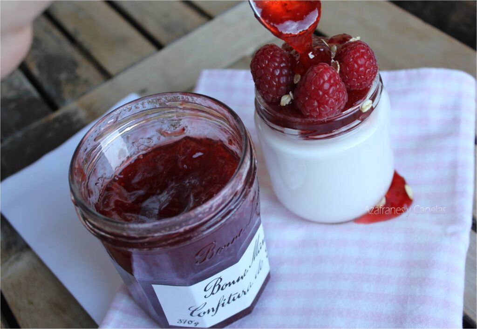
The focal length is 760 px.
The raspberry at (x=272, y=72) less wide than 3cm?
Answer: yes
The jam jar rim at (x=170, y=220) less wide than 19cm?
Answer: yes
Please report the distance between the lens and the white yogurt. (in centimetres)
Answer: approx. 35.6cm
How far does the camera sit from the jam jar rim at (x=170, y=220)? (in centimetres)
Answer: approx. 29.3cm
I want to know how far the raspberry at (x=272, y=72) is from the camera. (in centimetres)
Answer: approx. 33.5cm
